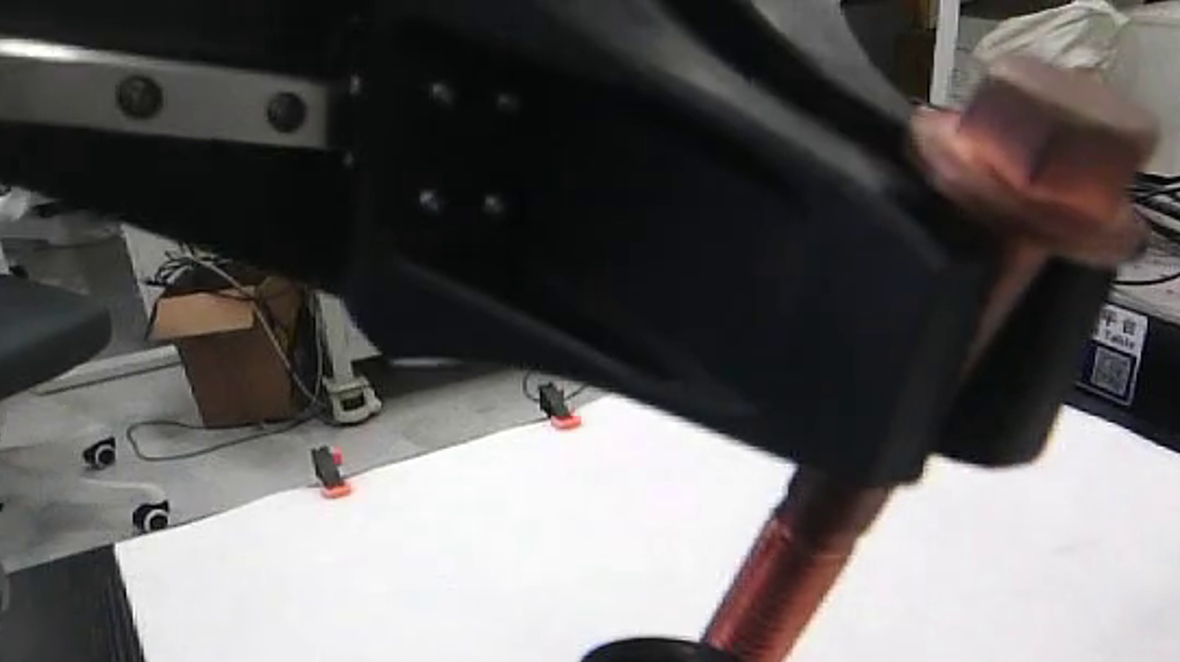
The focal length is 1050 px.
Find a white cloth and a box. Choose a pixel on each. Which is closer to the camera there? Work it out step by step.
White cloth: at (1065, 619), depth ~ 55.1 cm
Box: at (242, 384), depth ~ 255.6 cm
Depths: 55.1 < 255.6
Closer to the camera: white cloth
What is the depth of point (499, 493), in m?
0.70
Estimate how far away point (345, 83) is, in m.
0.14
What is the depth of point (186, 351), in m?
2.49
